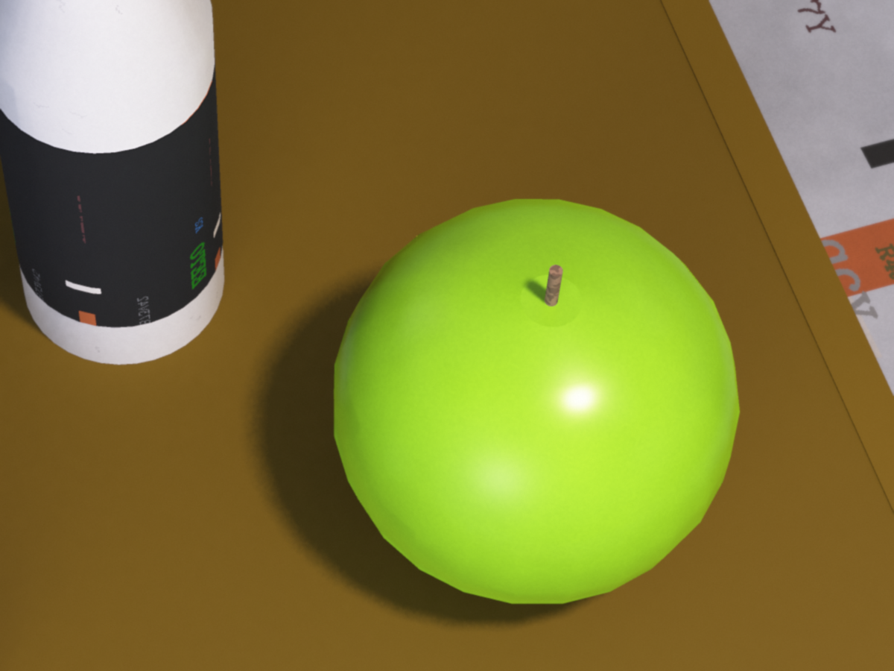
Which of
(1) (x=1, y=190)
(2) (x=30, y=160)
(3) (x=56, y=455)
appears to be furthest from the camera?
(1) (x=1, y=190)

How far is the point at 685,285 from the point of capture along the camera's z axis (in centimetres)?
47.5

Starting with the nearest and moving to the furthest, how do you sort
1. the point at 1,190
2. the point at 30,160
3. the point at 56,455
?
the point at 30,160, the point at 56,455, the point at 1,190

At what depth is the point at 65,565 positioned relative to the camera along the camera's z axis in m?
0.507

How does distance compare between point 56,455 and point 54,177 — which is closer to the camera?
point 54,177

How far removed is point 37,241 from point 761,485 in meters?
0.159

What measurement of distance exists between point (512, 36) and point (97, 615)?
0.571 feet

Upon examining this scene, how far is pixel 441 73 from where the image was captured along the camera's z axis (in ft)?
1.898

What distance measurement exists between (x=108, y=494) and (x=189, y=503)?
17 mm

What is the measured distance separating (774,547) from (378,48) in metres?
0.153

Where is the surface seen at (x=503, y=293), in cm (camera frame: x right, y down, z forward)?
(1.1, -0.8, 46.1)

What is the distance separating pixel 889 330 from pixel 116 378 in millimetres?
347

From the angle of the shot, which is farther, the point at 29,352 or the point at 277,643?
the point at 29,352

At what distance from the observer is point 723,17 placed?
86.9 centimetres

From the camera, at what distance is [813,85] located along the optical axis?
0.855 meters

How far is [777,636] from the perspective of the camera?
0.507 m

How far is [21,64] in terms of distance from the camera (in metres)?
0.454

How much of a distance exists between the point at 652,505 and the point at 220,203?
0.385 feet

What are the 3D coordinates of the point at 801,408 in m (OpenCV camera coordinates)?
(0.076, 0.016, 0.536)

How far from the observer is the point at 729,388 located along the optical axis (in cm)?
47.6

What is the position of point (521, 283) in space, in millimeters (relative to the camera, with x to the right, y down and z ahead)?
(14, -10, 461)

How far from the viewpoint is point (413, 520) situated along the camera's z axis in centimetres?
46.7
